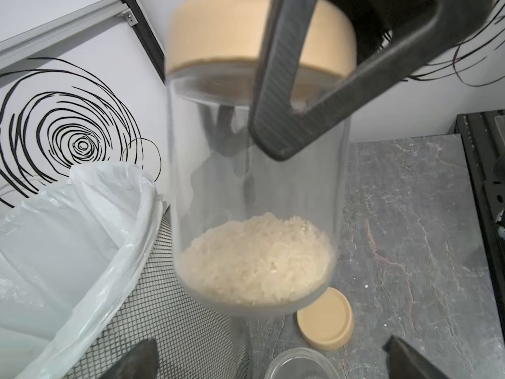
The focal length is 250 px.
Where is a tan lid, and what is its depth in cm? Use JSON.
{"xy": [324, 320], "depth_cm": 35.6}
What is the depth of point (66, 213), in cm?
30.1
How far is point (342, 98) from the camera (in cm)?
7.2
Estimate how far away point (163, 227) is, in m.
0.220
